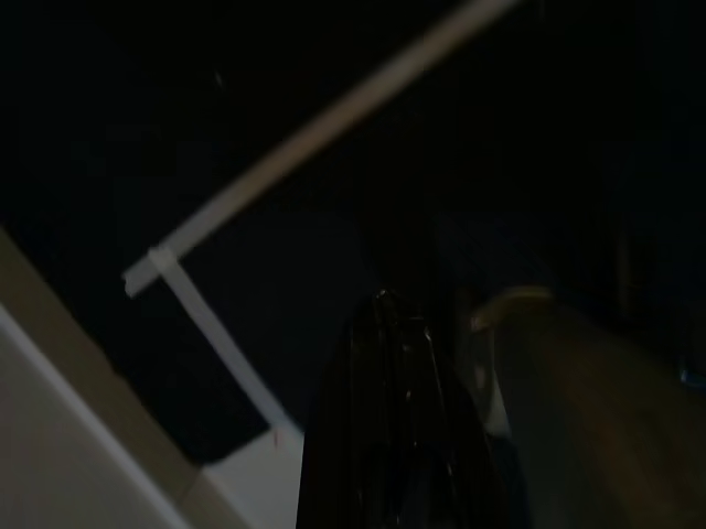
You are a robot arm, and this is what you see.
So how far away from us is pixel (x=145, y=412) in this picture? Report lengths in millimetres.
Roughly 655 mm
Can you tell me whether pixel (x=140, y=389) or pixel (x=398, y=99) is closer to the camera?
Pixel (x=398, y=99)
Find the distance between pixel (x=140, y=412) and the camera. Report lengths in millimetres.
Roughly 650 mm
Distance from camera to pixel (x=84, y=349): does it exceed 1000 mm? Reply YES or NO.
NO
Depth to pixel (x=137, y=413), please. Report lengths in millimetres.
Roughly 645 mm
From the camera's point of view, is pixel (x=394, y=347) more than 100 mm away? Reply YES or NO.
NO
